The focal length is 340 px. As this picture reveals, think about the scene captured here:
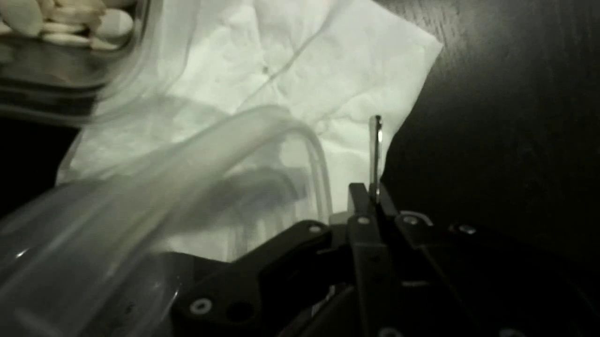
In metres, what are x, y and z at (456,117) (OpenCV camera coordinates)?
(0.101, -0.034, 0.225)

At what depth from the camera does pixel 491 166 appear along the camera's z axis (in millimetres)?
247

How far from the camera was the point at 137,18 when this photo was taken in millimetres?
155

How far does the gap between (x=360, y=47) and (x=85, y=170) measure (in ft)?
0.519

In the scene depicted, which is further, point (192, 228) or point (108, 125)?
point (192, 228)

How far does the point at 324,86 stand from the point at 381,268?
0.403 feet

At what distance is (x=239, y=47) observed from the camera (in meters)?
0.172

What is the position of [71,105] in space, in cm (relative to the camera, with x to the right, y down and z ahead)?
(-10.8, -3.0, 16.1)

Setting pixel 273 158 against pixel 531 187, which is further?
pixel 531 187

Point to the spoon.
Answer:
(376, 152)

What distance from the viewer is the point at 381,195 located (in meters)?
0.150

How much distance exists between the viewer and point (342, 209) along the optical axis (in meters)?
0.217

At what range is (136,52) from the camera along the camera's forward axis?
15.8 centimetres

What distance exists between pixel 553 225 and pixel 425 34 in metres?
0.205

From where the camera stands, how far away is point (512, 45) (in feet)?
0.719

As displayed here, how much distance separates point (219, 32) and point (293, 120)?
5.9 cm

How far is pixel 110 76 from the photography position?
15.9 centimetres

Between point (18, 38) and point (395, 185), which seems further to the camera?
point (395, 185)
